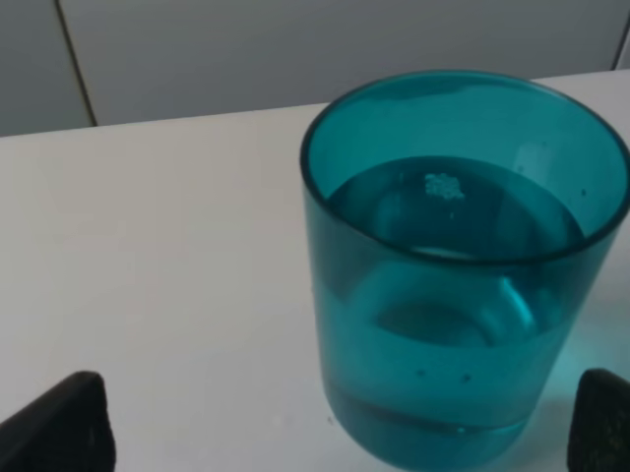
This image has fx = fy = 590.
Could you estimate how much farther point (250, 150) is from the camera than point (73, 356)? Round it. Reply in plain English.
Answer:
The additional distance from the camera to point (250, 150), beyond point (73, 356), is 9 cm.
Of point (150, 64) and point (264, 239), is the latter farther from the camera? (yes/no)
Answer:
No
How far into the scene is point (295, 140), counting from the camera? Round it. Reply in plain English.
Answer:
The range from the camera to point (295, 140) is 31 cm.
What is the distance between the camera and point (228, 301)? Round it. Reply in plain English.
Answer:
The camera sees point (228, 301) at a depth of 23 cm.
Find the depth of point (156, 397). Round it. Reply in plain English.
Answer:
Point (156, 397) lies at roughly 20 cm from the camera.
